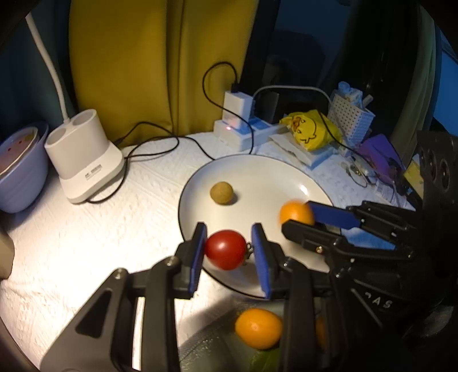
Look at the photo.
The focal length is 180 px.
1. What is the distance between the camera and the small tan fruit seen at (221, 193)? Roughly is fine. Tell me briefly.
Estimated at 18 centimetres.
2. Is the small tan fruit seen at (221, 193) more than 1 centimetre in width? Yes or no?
Yes.
